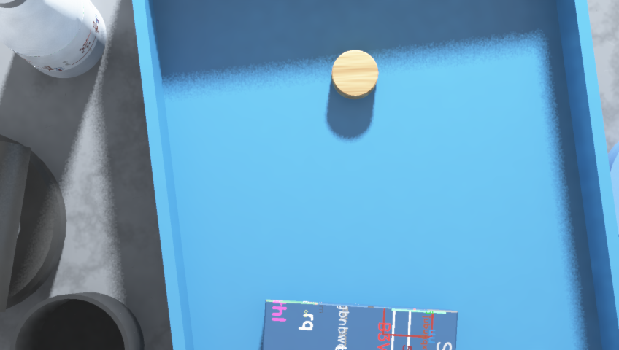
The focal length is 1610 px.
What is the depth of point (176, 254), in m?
1.076
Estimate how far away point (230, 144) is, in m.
1.139
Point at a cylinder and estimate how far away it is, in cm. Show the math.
Position in the image: (355, 74)
Opposite edges: (354, 50), (354, 98)
Size in pixels = 98 - 50 = 48 px
Physical size ≈ 3.4 cm
Depth = focal length × physical size / size in pixels = 1610 × 3.4 / 48 = 114.0 cm
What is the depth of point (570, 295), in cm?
113.2
